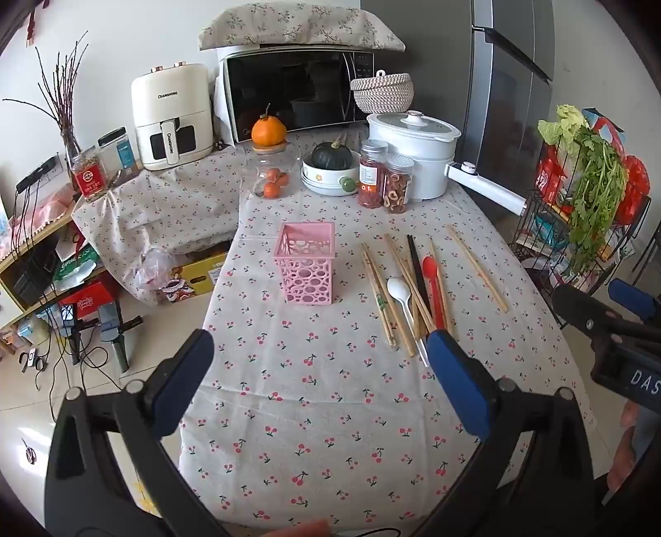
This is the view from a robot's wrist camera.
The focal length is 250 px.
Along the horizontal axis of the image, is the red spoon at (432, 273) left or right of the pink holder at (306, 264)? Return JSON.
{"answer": "right"}
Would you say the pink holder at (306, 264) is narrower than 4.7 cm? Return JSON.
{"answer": false}
